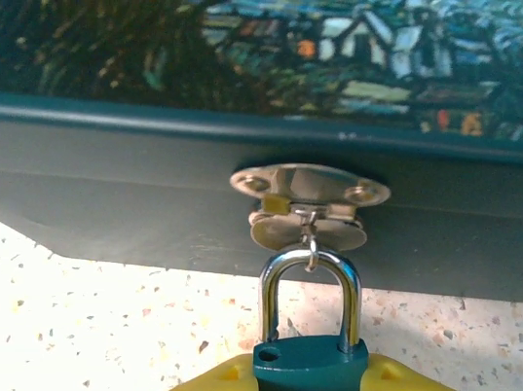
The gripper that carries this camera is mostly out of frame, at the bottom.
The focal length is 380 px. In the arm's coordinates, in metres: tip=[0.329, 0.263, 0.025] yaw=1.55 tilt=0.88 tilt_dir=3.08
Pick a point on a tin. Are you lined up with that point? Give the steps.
Tin: at (139, 214)
Going straight down, the gripper lands at: (311, 378)
Offset right in the picture ≈ -0.038 m
Offset up in the picture ≈ 0.032 m
Picture right, in the arm's axes = (cos(yaw), sin(yaw)) = (cos(1.55), sin(1.55)) = (0.021, 1.000)
Picture up, in the arm's axes = (-sin(yaw), cos(yaw)) = (-1.000, 0.021)
Move = offset right * picture right + offset up * picture up = -0.038 * (0.021, 1.000) + 0.032 * (-1.000, 0.021) = (-0.033, -0.037) m
New position = tip + move = (0.329, 0.263) + (-0.033, -0.037) = (0.296, 0.226) m
Length of the move = sqrt((-0.033)^2 + (-0.037)^2) = 0.050 m
Lined up (within 0.02 m)? 0.050 >= 0.02, so no
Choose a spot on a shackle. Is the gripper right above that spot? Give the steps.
Shackle: at (310, 292)
Going straight down, the gripper lands at: (311, 378)
Offset right in the picture ≈ 0.000 m
Offset up in the picture ≈ 0.026 m
Picture right, in the arm's axes = (cos(yaw), sin(yaw)) = (cos(1.55), sin(1.55)) = (0.021, 1.000)
Picture up, in the arm's axes = (-sin(yaw), cos(yaw)) = (-1.000, 0.021)
Move = offset right * picture right + offset up * picture up = 0.000 * (0.021, 1.000) + 0.026 * (-1.000, 0.021) = (-0.026, 0.001) m
New position = tip + move = (0.329, 0.263) + (-0.026, 0.001) = (0.303, 0.264) m
Length of the move = sqrt((-0.026)^2 + 0.001^2) = 0.026 m
Lined up (within 0.02 m)? 0.026 >= 0.02, so no
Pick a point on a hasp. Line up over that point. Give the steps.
Hasp: at (310, 190)
Going straight down, the gripper lands at: (311, 378)
Offset right in the picture ≈ -0.002 m
Offset up in the picture ≈ 0.027 m
Picture right, in the arm's axes = (cos(yaw), sin(yaw)) = (cos(1.55), sin(1.55)) = (0.021, 1.000)
Picture up, in the arm's axes = (-sin(yaw), cos(yaw)) = (-1.000, 0.021)
Move = offset right * picture right + offset up * picture up = -0.002 * (0.021, 1.000) + 0.027 * (-1.000, 0.021) = (-0.027, -0.001) m
New position = tip + move = (0.329, 0.263) + (-0.027, -0.001) = (0.302, 0.262) m
Length of the move = sqrt((-0.027)^2 + (-0.001)^2) = 0.027 m
Already lined up (within 0.02 m)? 0.027 >= 0.02, so no
